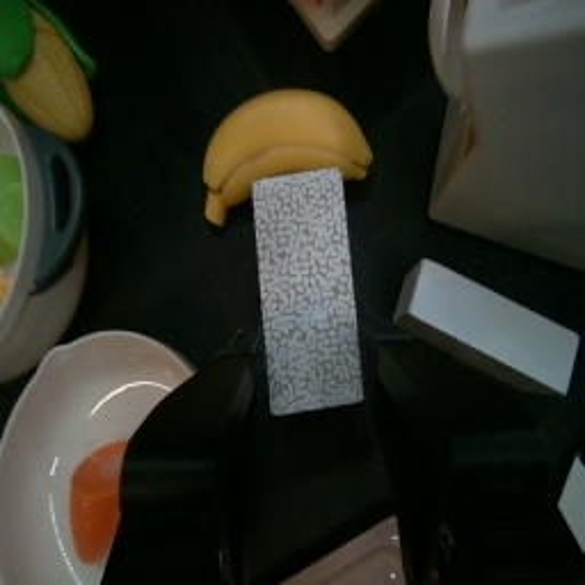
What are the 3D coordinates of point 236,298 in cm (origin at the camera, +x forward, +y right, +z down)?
(20.5, -3.2, 0.2)

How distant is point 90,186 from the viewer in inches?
8.93

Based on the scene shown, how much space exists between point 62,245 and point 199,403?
122mm

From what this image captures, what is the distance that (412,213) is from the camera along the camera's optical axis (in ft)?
0.661

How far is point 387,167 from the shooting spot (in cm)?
20.7

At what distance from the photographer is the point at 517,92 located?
0.360ft

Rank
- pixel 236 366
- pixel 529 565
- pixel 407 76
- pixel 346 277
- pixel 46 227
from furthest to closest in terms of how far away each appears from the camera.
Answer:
pixel 407 76 > pixel 46 227 > pixel 346 277 > pixel 236 366 > pixel 529 565

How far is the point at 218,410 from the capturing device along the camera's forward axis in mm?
84

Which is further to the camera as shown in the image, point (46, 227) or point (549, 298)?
point (549, 298)

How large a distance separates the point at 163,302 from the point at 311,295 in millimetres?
108

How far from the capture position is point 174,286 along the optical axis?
0.210m

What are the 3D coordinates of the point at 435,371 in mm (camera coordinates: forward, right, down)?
(94, 38, 15)

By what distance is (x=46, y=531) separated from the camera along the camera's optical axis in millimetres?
185

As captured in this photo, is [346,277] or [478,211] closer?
[346,277]

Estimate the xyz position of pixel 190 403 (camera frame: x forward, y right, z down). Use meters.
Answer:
(0.086, -0.024, 0.020)

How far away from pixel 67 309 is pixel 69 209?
4.3 centimetres

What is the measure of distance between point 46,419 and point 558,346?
24.7cm

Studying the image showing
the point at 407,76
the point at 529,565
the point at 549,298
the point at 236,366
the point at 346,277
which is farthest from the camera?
the point at 407,76

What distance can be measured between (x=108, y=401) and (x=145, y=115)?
13.5cm

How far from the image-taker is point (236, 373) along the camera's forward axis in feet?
0.330

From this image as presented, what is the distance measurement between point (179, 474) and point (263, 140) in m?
0.143

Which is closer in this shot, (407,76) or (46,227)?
(46,227)

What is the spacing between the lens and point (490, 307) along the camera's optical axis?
157 mm
